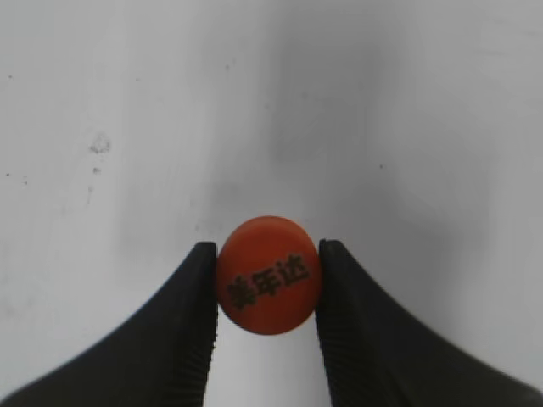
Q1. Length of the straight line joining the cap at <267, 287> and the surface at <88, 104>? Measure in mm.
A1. Estimated: 105 mm.

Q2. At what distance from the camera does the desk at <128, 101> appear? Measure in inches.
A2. Depth: 6.3 in.

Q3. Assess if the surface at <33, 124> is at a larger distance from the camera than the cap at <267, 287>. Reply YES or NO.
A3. YES

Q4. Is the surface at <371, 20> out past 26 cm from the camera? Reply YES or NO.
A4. NO

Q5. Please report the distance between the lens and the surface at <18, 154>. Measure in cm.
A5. Roughly 16.1 cm.

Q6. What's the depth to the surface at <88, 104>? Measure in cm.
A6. Looks like 16.0 cm.

